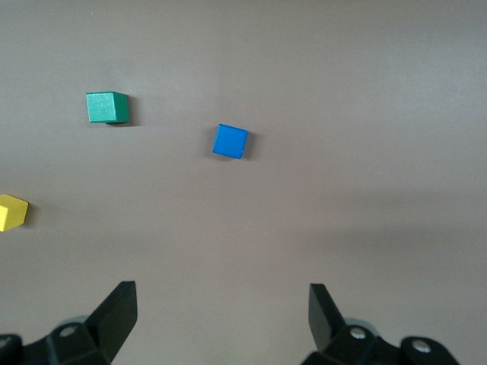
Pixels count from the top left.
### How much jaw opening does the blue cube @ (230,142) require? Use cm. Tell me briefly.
For the blue cube @ (230,142), the width is 5.2 centimeters.

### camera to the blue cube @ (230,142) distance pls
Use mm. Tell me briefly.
The blue cube @ (230,142) has a depth from the camera of 479 millimeters.

